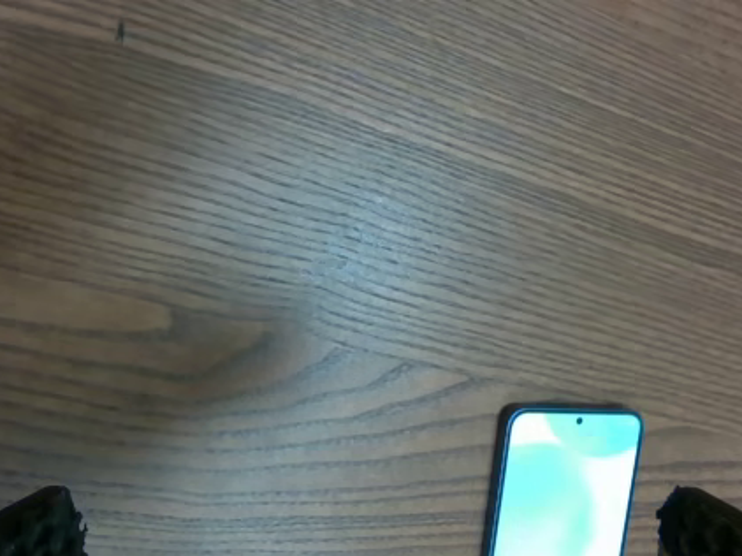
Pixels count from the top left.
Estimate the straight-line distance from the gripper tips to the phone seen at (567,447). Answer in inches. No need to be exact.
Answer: About 8 in.
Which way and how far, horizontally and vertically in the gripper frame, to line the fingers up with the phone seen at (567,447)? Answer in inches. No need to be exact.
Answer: 4 in right / 4 in down.
